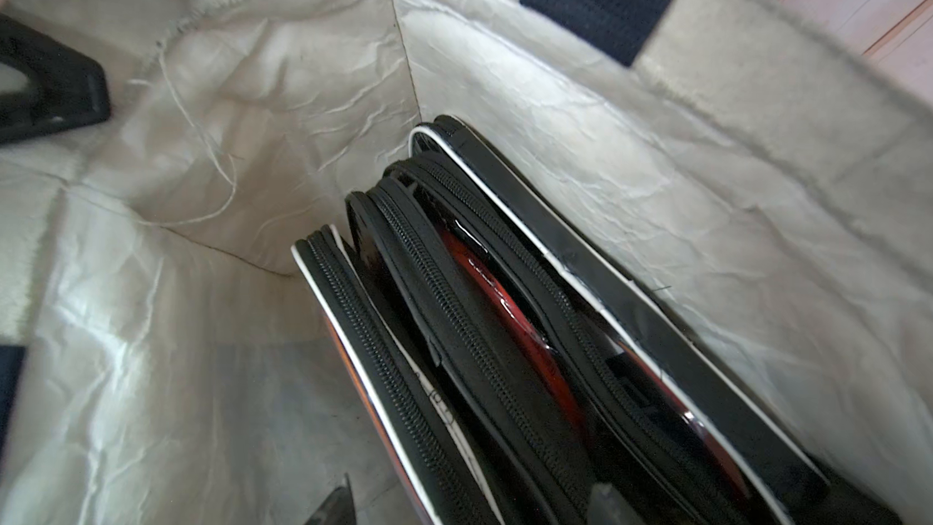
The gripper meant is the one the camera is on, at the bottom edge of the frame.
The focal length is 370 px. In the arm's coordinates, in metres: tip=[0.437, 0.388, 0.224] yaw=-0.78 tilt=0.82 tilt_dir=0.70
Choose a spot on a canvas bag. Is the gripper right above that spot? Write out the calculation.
Canvas bag: pixel (822, 225)
Where the gripper would land: (473, 495)
Offset right in the picture ~ 0.083 m
Offset up in the picture ~ 0.064 m
Picture right, in the arm's axes = (cos(yaw), sin(yaw)) = (cos(-0.78), sin(-0.78)) = (0.711, -0.703)
Picture up, in the arm's axes = (-sin(yaw), cos(yaw)) = (0.703, 0.711)
Move = offset right * picture right + offset up * picture up = 0.083 * (0.711, -0.703) + 0.064 * (0.703, 0.711) = (0.104, -0.013) m
Goal = tip + move = (0.437, 0.388) + (0.104, -0.013) = (0.541, 0.375) m
Distance to move = sqrt(0.104**2 + (-0.013)**2) = 0.105 m
Lined up (within 0.02 m)? 0.105 >= 0.02, so no
